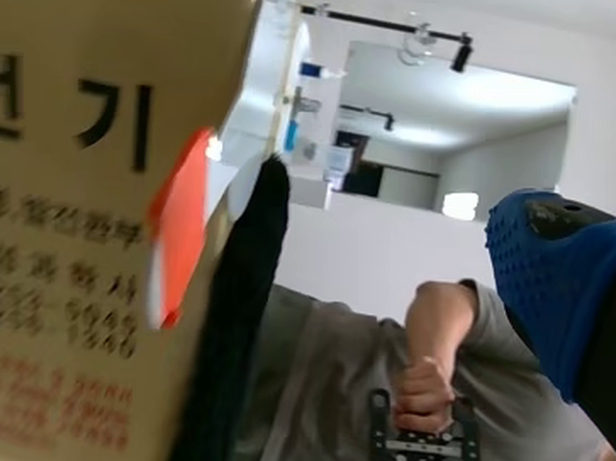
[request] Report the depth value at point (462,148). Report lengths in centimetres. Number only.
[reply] 306
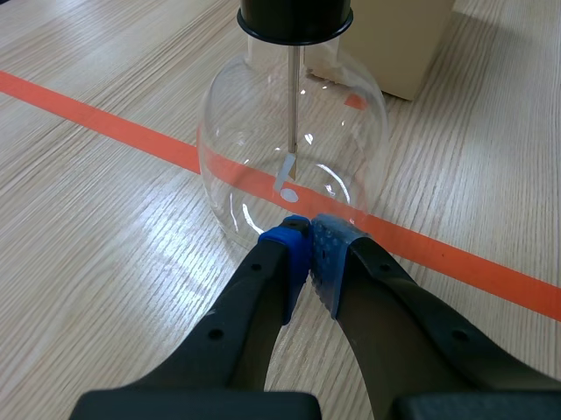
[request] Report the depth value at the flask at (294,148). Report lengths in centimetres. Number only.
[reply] 14
